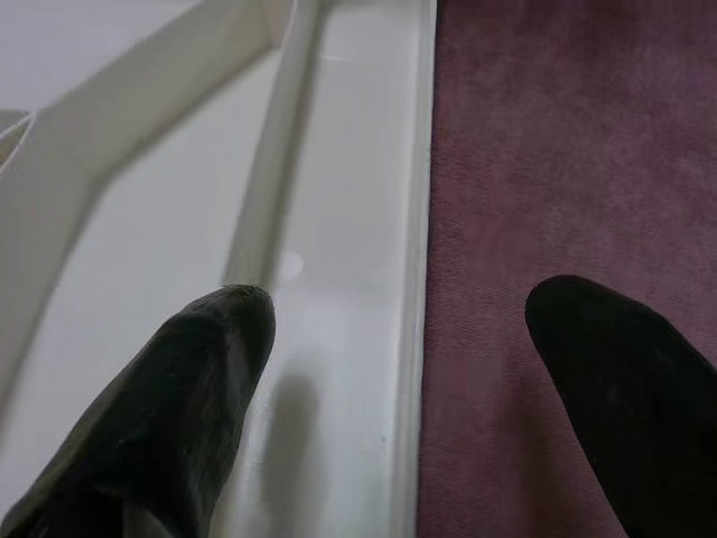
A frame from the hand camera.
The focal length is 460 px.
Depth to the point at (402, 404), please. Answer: 14.0 centimetres
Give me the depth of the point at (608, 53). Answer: 20.6 centimetres
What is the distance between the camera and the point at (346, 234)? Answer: 16.7 centimetres
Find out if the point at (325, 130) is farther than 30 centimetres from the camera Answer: No
